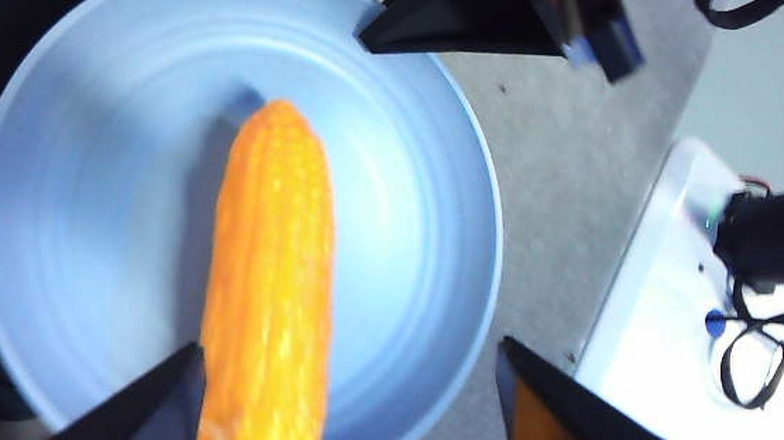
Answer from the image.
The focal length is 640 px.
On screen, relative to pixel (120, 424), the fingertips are higher.
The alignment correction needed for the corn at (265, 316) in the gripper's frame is 3 cm left and 4 cm down.
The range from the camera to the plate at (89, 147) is 25 cm.
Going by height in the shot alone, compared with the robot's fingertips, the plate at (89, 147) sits higher.
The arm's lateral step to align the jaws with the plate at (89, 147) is 10 cm left.
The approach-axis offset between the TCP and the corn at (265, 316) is 8 cm.
